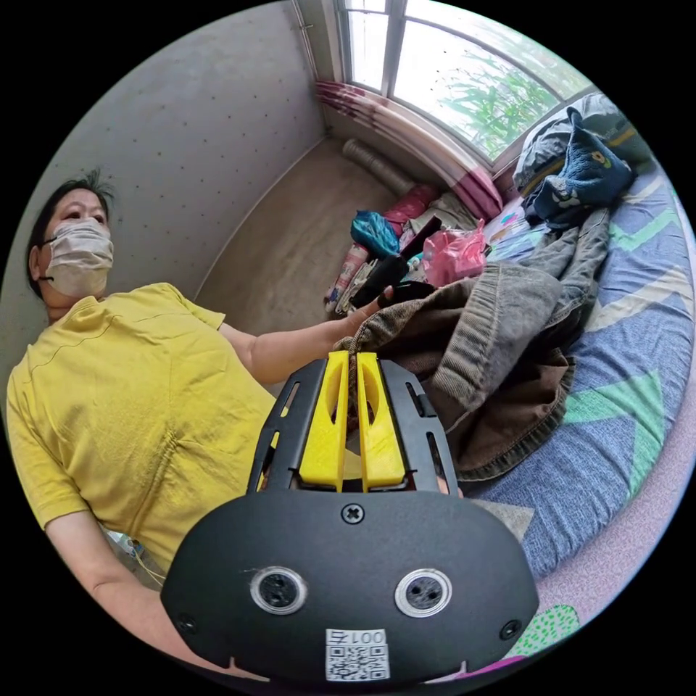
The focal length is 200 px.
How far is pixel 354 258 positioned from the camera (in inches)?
67.32

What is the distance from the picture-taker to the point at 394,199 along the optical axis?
72.63 inches

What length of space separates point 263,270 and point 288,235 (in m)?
0.526

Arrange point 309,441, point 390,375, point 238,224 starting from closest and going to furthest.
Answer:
1. point 309,441
2. point 390,375
3. point 238,224

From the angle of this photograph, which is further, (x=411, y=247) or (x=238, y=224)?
(x=238, y=224)

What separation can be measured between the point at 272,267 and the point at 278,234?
0.418 m

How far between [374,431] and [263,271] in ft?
8.639

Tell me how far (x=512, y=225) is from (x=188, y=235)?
9.077 feet

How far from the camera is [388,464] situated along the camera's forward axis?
0.063 meters

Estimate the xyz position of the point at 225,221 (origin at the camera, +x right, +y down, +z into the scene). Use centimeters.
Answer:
(-150.0, -159.8, 186.9)

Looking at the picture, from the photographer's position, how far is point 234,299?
2.373 m

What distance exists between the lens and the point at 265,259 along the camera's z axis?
2.208 metres

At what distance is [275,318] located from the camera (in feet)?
7.726

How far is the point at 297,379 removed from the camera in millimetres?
96

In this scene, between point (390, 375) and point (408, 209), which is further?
point (408, 209)

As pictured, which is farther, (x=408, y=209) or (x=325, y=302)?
(x=325, y=302)

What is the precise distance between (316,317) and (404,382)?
7.469 ft

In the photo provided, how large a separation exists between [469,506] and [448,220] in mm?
2026

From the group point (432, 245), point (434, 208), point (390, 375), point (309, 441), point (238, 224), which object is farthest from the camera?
point (238, 224)

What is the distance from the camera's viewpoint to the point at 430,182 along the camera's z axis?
146.9 cm

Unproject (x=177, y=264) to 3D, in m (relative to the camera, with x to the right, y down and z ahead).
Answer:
(-1.993, -1.035, 1.714)

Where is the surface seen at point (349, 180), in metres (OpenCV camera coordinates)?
(-0.005, -1.996, 1.844)

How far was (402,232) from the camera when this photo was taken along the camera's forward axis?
161.1 cm
